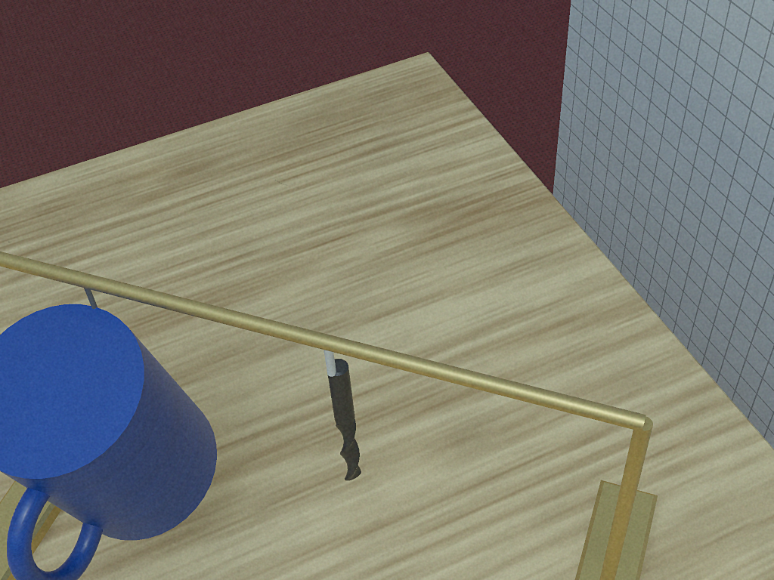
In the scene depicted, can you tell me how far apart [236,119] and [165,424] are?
0.389 meters

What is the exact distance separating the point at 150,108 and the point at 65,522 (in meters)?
1.903

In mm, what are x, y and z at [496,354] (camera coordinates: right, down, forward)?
(66, 39, 616)

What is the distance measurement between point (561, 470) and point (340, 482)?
121mm

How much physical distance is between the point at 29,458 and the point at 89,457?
0.083 ft

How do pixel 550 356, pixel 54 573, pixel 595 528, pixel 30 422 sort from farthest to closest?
1. pixel 550 356
2. pixel 595 528
3. pixel 54 573
4. pixel 30 422

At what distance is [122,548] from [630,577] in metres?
0.262

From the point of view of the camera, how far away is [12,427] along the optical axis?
1.371 ft

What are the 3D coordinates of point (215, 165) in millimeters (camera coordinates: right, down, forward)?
(-125, -91, 747)

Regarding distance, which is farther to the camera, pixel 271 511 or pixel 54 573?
pixel 271 511

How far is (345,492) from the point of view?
0.558 meters

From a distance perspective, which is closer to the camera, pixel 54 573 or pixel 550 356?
pixel 54 573

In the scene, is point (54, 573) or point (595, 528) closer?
point (54, 573)

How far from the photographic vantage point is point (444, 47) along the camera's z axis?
8.015 feet

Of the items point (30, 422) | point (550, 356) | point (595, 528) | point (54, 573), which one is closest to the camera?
point (30, 422)

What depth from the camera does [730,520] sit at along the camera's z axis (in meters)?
0.535

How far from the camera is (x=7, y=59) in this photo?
2.502 meters

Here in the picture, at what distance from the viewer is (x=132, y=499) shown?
0.450 metres

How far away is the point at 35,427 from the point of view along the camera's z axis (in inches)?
16.40

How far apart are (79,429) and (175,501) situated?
0.268 feet

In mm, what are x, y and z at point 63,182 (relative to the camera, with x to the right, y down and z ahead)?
(-235, -78, 743)

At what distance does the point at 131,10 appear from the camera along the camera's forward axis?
2619 mm

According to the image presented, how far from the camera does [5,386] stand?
427 mm
